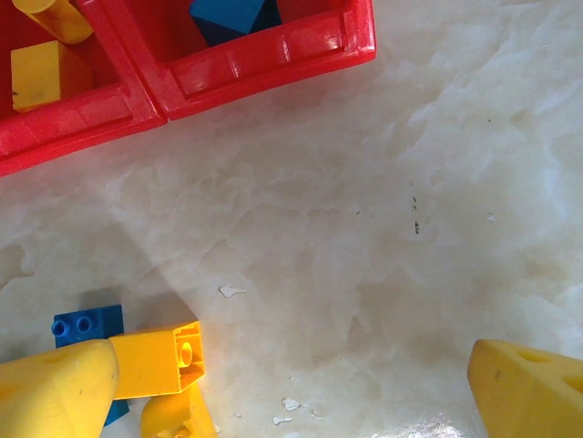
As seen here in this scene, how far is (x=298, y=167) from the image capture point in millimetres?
215

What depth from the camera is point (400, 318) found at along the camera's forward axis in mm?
196

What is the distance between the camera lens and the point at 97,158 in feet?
0.782

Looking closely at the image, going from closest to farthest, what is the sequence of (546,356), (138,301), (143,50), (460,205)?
(546,356) → (143,50) → (460,205) → (138,301)

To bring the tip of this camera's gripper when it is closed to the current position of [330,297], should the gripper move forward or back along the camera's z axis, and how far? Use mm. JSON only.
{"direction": "forward", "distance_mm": 110}

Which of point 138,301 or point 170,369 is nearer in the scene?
point 170,369

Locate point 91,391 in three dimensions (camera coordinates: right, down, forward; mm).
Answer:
(-47, 39, 82)

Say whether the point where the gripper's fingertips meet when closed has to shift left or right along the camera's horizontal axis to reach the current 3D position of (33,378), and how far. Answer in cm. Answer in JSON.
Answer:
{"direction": "left", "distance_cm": 5.1}

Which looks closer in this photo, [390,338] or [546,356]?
[546,356]

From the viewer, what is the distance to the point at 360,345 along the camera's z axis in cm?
19.7

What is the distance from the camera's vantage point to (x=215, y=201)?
221mm

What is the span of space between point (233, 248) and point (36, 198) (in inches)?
5.73

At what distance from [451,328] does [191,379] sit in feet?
0.470

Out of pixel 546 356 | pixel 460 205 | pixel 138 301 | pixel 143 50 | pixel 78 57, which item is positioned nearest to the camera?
pixel 546 356

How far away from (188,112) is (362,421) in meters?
0.196

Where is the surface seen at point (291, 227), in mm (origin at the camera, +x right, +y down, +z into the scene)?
(0, 3, 211)

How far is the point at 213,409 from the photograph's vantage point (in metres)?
0.206

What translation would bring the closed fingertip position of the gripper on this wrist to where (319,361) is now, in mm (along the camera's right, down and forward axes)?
(15, 42, 106)

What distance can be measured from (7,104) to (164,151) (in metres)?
0.108

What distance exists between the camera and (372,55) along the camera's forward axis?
0.191 meters

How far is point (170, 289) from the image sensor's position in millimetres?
219

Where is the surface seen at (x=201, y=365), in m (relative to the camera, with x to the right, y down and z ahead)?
(-0.053, 0.083, 0.209)

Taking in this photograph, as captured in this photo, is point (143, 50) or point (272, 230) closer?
point (143, 50)

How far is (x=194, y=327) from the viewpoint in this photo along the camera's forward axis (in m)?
0.207

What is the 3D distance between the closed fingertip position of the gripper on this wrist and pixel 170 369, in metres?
0.114

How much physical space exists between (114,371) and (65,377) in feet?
0.071

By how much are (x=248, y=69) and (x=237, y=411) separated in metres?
0.190
